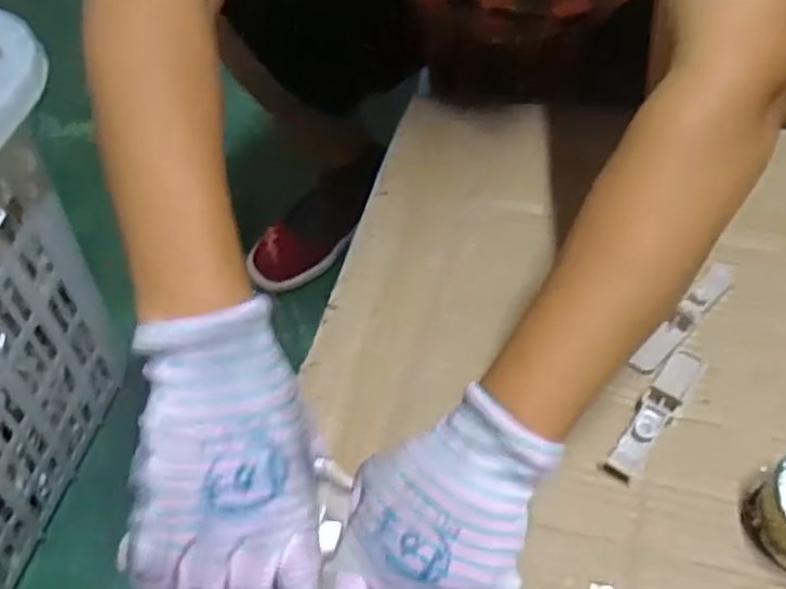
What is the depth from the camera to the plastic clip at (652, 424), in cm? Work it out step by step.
Edge pixels: (694, 353), (612, 476)
Physical size across the view ≈ 8.7 cm
Apparent size = √((694 - 612)² + (476 - 353)²) = 148 px
Focal length ≈ 770 px
Distance = focal length × physical size / apparent size = 770 × 8.7 / 148 = 45.3 cm
